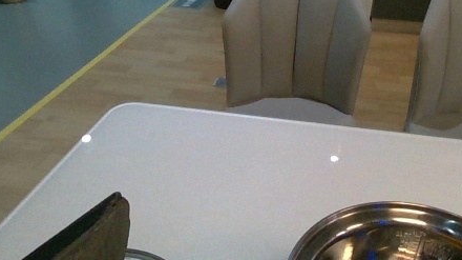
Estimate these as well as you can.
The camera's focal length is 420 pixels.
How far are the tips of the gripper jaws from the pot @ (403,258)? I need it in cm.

35.0 cm

